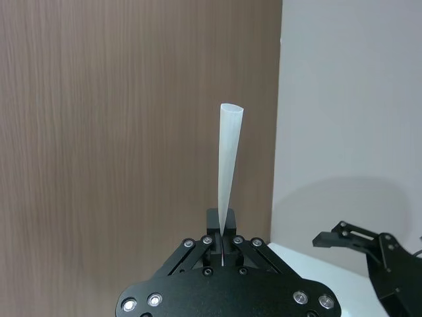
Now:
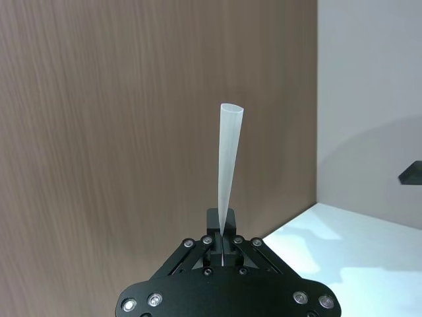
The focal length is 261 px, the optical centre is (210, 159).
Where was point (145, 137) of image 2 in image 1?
[123, 181]
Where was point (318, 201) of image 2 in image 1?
[271, 241]
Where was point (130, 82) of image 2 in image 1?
[116, 133]
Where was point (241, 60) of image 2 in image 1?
[212, 117]
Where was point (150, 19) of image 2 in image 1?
[139, 83]
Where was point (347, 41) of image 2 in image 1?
[301, 108]
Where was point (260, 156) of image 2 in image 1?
hidden
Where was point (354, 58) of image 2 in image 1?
[306, 122]
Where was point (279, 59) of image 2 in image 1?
[245, 117]
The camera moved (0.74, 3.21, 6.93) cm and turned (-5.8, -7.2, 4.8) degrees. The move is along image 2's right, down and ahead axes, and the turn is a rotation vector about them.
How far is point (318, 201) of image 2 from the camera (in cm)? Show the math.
In image 1: (271, 241)
Lens distortion: small
Without the rotation = (271, 241) rotated by (5.8, 7.2, -4.8) degrees = (310, 209)
Shift in x = 310 − 318 = -8 px, too small to triangulate
Estimated depth ≈ 74.7 cm
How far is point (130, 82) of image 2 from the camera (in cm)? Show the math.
In image 1: (116, 133)
Lens distortion: small
Without the rotation = (116, 133) rotated by (5.8, 7.2, -4.8) degrees = (148, 114)
Shift in y = 114 − 82 = 32 px
Pixels from centre = 114 − 159 = -45 px
Depth = (focal length × move down − pixels from centre × move ahead) / shift = (261 × 3.21 − (-45) × 6.93) / 32 = (837.81 − (-311.85)) / 32 = 1149.66 / 32 = 35.9 cm
